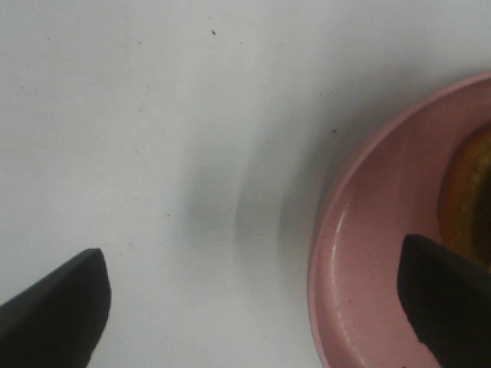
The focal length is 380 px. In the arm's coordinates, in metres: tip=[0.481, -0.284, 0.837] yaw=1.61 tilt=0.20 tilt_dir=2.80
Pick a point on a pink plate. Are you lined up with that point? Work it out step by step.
Pink plate: at (360, 254)
Spot straight below the gripper: (230, 201)
Offset right in the image ≈ 0.070 m
Offset up in the image ≈ -0.029 m
Image right, in the arm's axes = (cos(yaw), sin(yaw)) = (cos(1.61), sin(1.61)) = (-0.039, 0.999)
Image up, in the arm's axes = (-sin(yaw), cos(yaw)) = (-0.999, -0.039)
Move = offset right · image right + offset up · image up = 0.070 · (-0.039, 0.999) + (-0.029) · (-0.999, -0.039) = (0.026, 0.071) m
Goal = tip + move = (0.481, -0.284) + (0.026, 0.071) = (0.507, -0.213) m
Length of the move = √(0.026² + 0.071²) = 0.076 m
Lined up (within 0.02 m)? 0.076 ≥ 0.02, so no
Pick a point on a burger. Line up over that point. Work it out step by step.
Burger: at (470, 191)
Spot straight below the gripper: (230, 201)
Offset right in the image ≈ 0.117 m
Offset up in the image ≈ 0.008 m
Image right, in the arm's axes = (cos(yaw), sin(yaw)) = (cos(1.61), sin(1.61)) = (-0.039, 0.999)
Image up, in the arm's axes = (-sin(yaw), cos(yaw)) = (-0.999, -0.039)
Move = offset right · image right + offset up · image up = 0.117 · (-0.039, 0.999) + 0.008 · (-0.999, -0.039) = (-0.013, 0.117) m
Goal = tip + move = (0.481, -0.284) + (-0.013, 0.117) = (0.468, -0.167) m
Length of the move = √((-0.013)² + 0.117²) = 0.118 m
Lined up before moving (within 0.02 m)? 0.118 ≥ 0.02, so no
